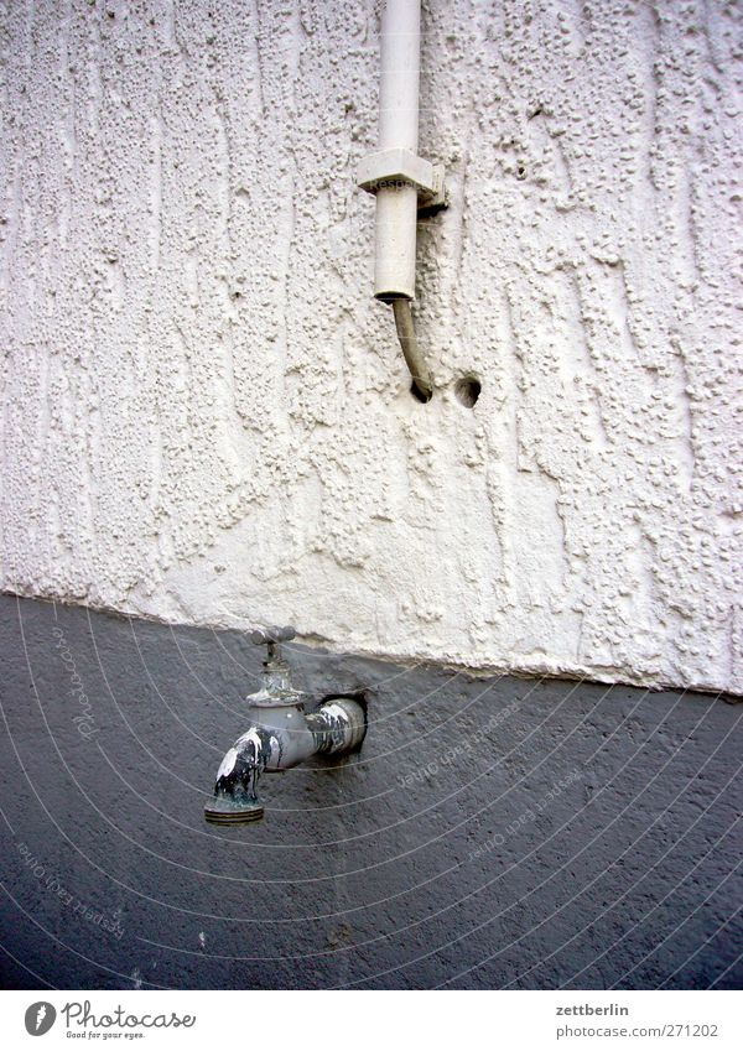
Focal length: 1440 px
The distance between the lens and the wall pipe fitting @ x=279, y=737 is 87.1 centimetres.
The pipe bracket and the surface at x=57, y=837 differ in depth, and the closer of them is the pipe bracket.
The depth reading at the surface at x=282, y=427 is 97.7 centimetres.
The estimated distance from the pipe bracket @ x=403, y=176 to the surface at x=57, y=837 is 60.3 centimetres.
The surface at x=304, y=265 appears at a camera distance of 96.6 centimetres.
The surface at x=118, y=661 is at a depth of 109.4 centimetres.
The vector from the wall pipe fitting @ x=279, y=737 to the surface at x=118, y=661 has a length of 26.3 centimetres.
